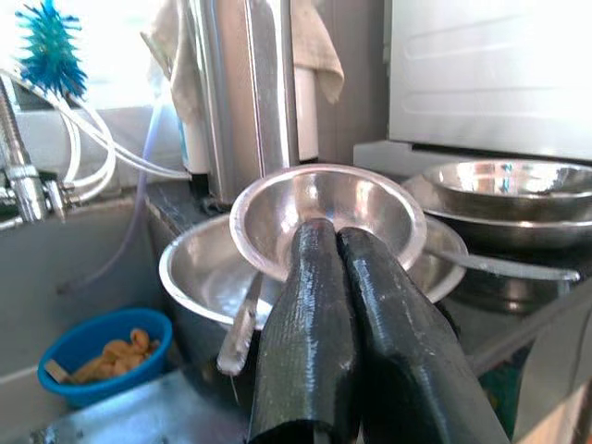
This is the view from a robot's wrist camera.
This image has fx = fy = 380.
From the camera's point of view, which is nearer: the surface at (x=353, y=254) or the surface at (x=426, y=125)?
surface at (x=353, y=254)

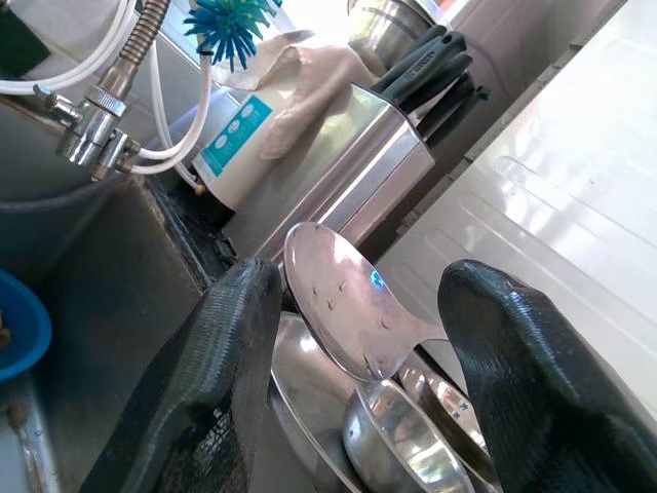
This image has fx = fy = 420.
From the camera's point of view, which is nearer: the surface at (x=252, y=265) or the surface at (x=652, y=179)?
surface at (x=252, y=265)

